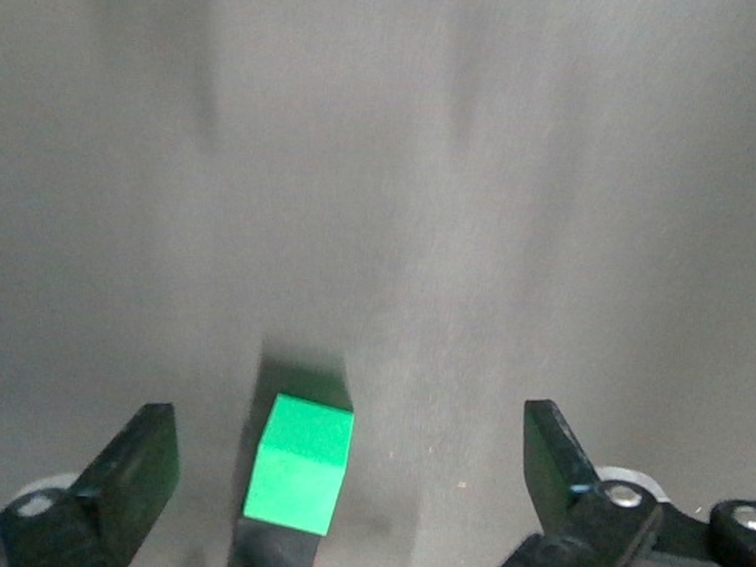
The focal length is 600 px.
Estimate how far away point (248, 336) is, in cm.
26.1
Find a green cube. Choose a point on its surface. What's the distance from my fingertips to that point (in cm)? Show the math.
Where the fingertips would meet: at (352, 441), depth ~ 16.4 cm
Green cube: at (301, 459), depth ~ 23.1 cm
Forward = object depth - fingertip depth = 23.1 - 16.4 = 6.7 cm
Right of the fingertips ~ -2.4 cm
Down from the fingertips ~ 3.3 cm
Total distance = sqrt(forward**2 + right**2 + down**2) = sqrt(6.7**2 + (-2.4)**2 + 3.3**2) = 7.8 cm
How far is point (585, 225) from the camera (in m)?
0.240
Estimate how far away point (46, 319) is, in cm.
26.2
